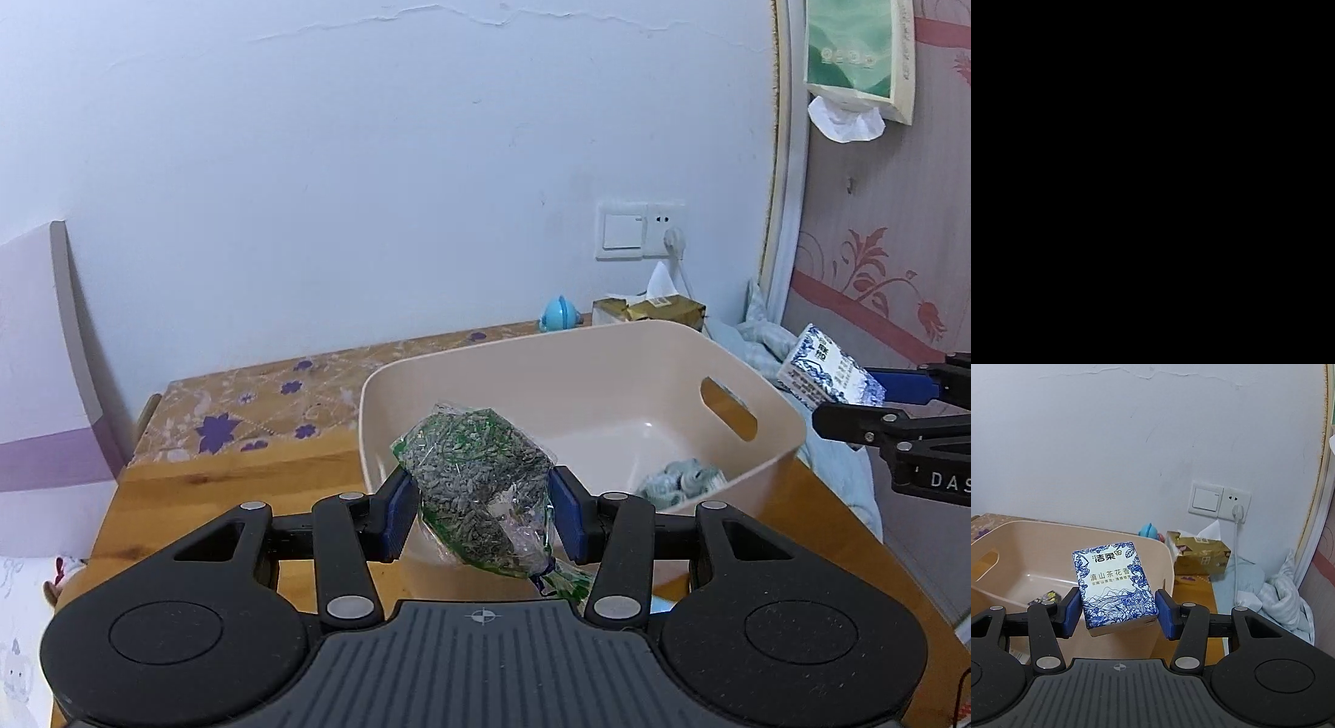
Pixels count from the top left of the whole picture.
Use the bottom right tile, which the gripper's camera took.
In terms of depth, which comes first from the camera: the blue-and-white tissue pack @ (x=1115, y=586) or the gold tissue box @ (x=1200, y=555)? The blue-and-white tissue pack.
how wide would u say the blue-and-white tissue pack @ (x=1115, y=586) is 41 millimetres.
What is the Euclidean distance between the blue-and-white tissue pack @ (x=1115, y=586) and the gold tissue box @ (x=1200, y=555)? 388 millimetres.
